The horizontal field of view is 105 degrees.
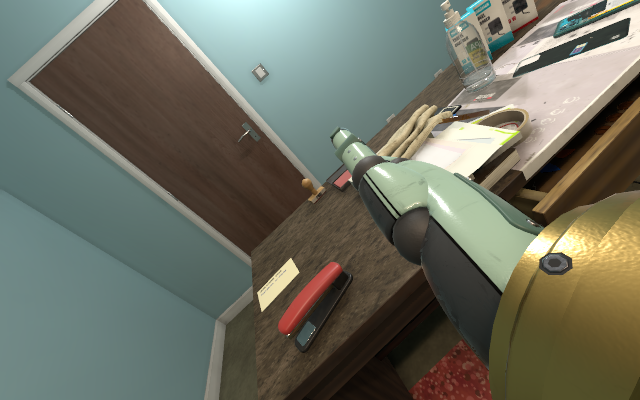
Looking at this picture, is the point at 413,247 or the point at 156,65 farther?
the point at 156,65

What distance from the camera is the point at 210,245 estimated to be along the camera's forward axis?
192.9 cm

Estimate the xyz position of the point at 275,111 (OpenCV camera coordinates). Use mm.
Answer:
(-323, -643, 1792)

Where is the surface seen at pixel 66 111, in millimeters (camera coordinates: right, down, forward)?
(-1503, -525, 1463)

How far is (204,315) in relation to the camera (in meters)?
2.048

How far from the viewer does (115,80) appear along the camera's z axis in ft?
4.895

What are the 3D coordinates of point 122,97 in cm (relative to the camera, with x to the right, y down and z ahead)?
(-122.0, -63.3, 152.4)

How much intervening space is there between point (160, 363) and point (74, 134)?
1.475 meters

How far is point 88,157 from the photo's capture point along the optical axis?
1557 mm

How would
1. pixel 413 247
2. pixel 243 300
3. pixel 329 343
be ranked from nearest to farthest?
pixel 413 247
pixel 329 343
pixel 243 300

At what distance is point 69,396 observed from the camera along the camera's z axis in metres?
1.042

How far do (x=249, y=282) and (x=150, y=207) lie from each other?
95.6cm

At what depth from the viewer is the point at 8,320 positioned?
1069 millimetres

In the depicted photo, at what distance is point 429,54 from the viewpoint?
200.0cm

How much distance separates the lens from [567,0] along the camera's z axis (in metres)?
0.639

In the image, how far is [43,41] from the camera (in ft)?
4.455

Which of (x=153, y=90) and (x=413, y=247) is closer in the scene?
(x=413, y=247)

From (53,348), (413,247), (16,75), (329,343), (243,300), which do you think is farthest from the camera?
(243,300)

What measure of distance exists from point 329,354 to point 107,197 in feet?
6.358

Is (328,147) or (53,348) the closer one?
(53,348)

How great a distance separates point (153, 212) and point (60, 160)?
58.2 cm

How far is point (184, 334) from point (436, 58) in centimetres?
286.6

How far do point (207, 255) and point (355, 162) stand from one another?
209.1 centimetres
